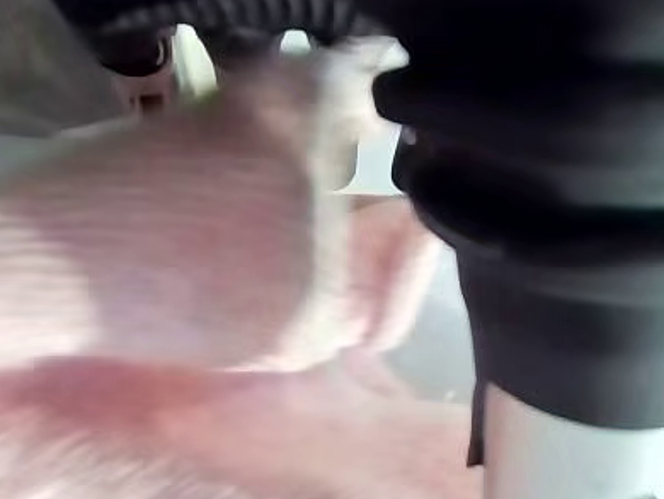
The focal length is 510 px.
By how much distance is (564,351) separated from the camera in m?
0.080

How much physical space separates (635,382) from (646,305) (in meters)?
0.015

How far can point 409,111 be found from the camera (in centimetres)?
8.2

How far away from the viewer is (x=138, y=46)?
12.3 cm

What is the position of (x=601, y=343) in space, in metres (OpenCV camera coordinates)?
(0.039, 0.014, 0.076)

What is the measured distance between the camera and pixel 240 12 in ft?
0.347

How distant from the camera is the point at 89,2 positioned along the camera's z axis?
109 mm

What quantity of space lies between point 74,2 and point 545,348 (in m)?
0.114

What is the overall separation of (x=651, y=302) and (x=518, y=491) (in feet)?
0.167

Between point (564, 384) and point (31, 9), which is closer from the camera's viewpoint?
point (564, 384)

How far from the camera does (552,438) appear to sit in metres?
0.091

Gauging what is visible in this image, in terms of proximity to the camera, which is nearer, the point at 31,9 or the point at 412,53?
the point at 412,53

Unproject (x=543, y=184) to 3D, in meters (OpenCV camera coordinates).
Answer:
(0.029, -0.009, 0.072)

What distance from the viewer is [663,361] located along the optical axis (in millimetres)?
76

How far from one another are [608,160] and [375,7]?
0.136 ft

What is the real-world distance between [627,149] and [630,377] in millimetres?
36

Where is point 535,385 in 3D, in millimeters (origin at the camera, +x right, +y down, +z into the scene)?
(34, 23, 87)

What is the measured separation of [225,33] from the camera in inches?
4.72

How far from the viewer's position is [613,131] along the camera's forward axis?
0.205 feet
